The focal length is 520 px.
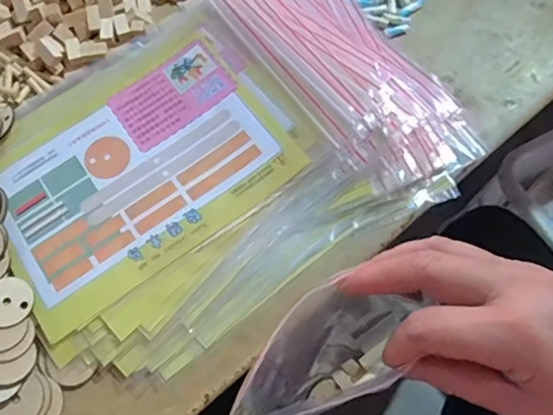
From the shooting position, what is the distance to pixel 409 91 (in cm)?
37.6

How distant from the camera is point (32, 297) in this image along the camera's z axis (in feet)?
1.073

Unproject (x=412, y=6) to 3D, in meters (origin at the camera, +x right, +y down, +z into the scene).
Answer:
(0.108, -0.164, 0.442)

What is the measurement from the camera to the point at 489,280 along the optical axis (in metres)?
0.254

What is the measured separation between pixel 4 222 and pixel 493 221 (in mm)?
555

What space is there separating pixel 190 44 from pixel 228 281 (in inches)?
7.14

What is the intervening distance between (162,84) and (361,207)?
0.170 meters

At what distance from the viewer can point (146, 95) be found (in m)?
0.379

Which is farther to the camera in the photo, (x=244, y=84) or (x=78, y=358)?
(x=244, y=84)

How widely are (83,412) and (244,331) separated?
113mm

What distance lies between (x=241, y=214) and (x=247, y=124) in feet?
0.212

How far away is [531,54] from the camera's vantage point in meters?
0.435

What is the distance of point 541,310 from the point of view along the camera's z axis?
23.7 centimetres

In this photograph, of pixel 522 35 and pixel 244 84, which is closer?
pixel 244 84

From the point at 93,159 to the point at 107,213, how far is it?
0.144 feet

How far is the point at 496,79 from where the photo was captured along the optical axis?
428 millimetres

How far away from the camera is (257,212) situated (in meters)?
0.351

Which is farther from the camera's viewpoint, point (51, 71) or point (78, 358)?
point (51, 71)

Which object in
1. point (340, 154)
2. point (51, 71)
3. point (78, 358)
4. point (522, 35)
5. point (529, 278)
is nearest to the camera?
point (529, 278)

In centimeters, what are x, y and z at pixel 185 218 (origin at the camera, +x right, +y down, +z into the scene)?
(-6.2, 0.7, 34.8)

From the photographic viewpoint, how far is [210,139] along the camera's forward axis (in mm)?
366

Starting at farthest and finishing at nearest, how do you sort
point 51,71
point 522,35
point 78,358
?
1. point 522,35
2. point 51,71
3. point 78,358

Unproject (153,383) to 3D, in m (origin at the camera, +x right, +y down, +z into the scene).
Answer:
(-0.078, 0.112, 0.325)
